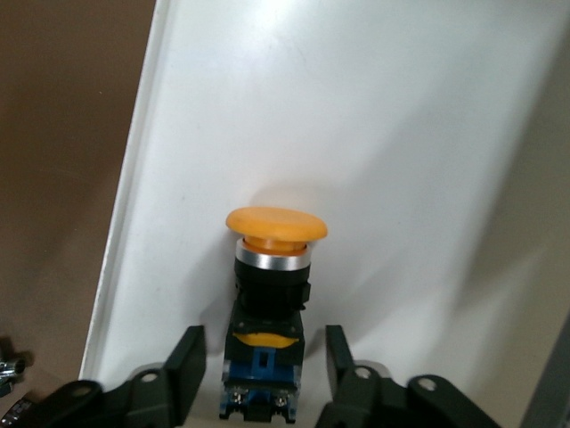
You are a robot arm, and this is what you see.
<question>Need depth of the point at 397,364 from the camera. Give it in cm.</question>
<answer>Approx. 19.1 cm</answer>
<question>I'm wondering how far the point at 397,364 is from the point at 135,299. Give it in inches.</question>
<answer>Approx. 5.8 in</answer>
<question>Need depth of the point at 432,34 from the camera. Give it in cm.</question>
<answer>Approx. 16.1 cm</answer>
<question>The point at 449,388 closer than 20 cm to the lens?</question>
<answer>Yes</answer>
